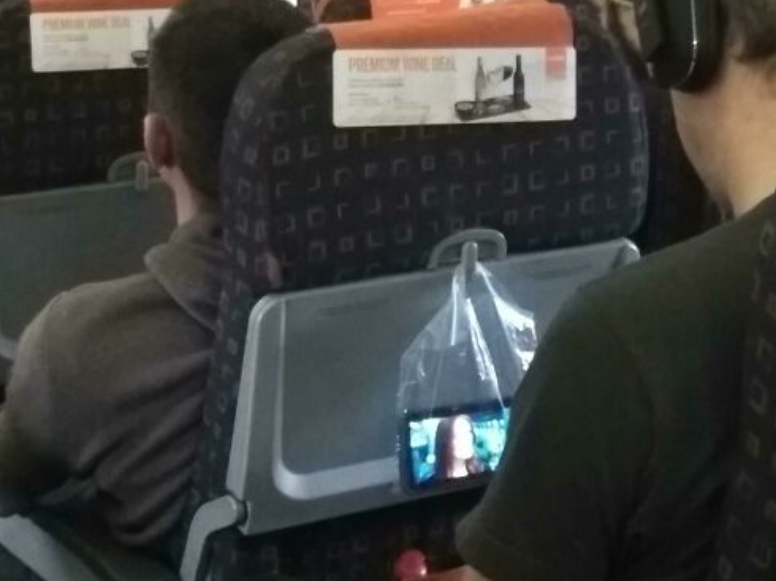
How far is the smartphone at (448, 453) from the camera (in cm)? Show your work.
Edge pixels: (399, 454), (506, 440)
True size across the view ≈ 13.6 cm
Size in the image = √((506 − 399)² + (454 − 440)²) = 108 px
Focal length ≈ 1850 px
Distance = focal length × true size ÷ size in the image = 1850 × 13.6 ÷ 108 = 233.0 cm
